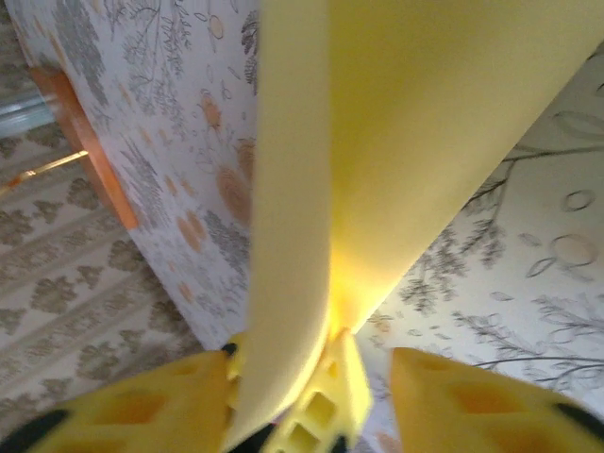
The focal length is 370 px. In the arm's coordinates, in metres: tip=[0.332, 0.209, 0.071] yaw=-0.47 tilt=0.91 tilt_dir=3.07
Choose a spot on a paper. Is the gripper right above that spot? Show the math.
Paper: pixel (378, 142)
Going straight down, the gripper lands at: (442, 254)
Offset right in the picture: about -0.021 m
Offset up in the picture: about 0.039 m
Picture right, in the arm's axes = (cos(yaw), sin(yaw)) = (cos(-0.47), sin(-0.47)) = (0.892, -0.453)
Picture up, in the arm's axes = (-sin(yaw), cos(yaw)) = (0.453, 0.892)
Move = offset right * picture right + offset up * picture up = -0.021 * (0.892, -0.453) + 0.039 * (0.453, 0.892) = (-0.001, 0.044) m
New position = tip + move = (0.332, 0.209) + (-0.001, 0.044) = (0.331, 0.253) m
Length of the move = sqrt((-0.001)^2 + 0.044^2) = 0.044 m
Lined up (within 0.02 m)? 0.044 >= 0.02, so no
